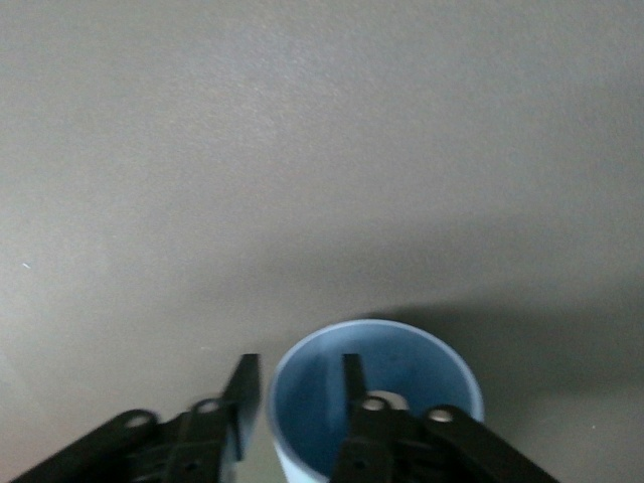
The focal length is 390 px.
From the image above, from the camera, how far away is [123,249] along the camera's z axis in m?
0.252

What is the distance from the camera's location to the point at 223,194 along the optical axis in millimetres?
201

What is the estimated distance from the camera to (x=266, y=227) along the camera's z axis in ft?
0.648

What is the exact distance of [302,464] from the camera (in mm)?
125

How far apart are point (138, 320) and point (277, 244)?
143 millimetres

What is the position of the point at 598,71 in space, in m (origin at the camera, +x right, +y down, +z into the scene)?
(0.085, -0.054, 0.121)

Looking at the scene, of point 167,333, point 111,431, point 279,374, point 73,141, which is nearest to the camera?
point 111,431

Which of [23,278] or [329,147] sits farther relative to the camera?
[23,278]

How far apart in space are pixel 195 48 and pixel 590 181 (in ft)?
0.561

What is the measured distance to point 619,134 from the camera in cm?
12.4

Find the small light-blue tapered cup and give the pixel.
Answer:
[377, 387]

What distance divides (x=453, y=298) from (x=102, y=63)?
0.213 metres

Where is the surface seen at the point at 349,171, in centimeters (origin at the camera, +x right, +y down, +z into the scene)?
(1.1, -3.2, 16.8)

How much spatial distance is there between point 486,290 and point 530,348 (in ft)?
0.102

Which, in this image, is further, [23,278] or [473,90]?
[23,278]

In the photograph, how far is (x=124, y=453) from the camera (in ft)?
0.330

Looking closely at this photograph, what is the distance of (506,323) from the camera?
162mm

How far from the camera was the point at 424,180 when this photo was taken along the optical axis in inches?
6.13
